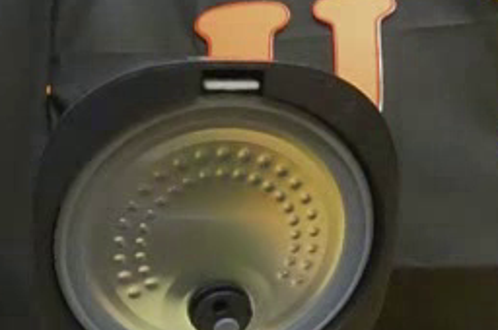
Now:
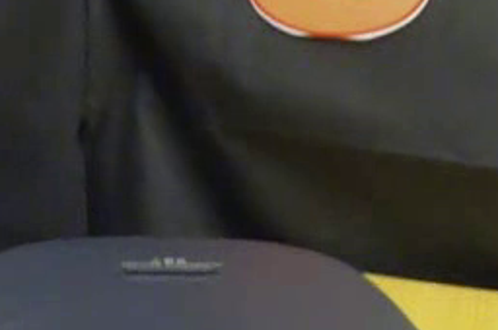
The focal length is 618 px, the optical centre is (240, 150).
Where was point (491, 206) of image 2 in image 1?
[459, 300]
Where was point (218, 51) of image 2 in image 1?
hidden
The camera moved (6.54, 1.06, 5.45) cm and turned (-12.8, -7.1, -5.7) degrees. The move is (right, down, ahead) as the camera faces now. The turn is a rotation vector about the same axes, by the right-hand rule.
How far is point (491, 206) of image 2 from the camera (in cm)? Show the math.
In image 1: (459, 300)
Lens distortion: too large to triangulate
Depth ≈ 69.9 cm
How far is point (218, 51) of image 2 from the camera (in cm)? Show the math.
In image 1: hidden, so can't triangulate
Depth ≈ 84.0 cm
